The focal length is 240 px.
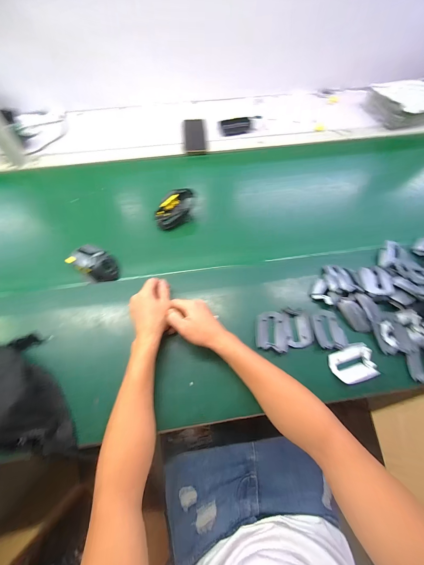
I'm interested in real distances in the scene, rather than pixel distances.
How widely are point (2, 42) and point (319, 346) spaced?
108.8 centimetres

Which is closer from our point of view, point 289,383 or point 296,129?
point 289,383

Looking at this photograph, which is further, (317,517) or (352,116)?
(352,116)

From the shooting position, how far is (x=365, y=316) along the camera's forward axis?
1.562ft

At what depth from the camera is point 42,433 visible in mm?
388

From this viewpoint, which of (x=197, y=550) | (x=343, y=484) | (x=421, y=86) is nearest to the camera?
(x=343, y=484)

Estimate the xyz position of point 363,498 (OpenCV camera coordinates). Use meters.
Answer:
(0.176, 0.251, 0.275)

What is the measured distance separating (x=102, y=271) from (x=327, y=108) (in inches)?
36.07

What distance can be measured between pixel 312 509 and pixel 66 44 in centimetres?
135.2

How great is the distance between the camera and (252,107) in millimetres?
818

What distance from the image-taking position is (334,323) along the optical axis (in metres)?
0.48

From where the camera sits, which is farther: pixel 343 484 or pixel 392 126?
pixel 392 126

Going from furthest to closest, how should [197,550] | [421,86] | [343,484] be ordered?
[421,86], [197,550], [343,484]

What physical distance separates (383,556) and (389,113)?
3.315ft

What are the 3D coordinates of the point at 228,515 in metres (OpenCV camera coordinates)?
(0.030, 0.428, 0.432)

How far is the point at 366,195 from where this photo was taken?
100.0 centimetres

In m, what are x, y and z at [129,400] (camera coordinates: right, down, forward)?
(-0.130, 0.186, 0.372)

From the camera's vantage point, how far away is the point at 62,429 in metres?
0.40

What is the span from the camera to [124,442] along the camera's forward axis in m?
0.35

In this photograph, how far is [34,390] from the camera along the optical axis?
0.39 m

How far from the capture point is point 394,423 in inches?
18.72

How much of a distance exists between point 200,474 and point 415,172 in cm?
132.9

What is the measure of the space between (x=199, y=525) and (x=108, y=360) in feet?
1.11
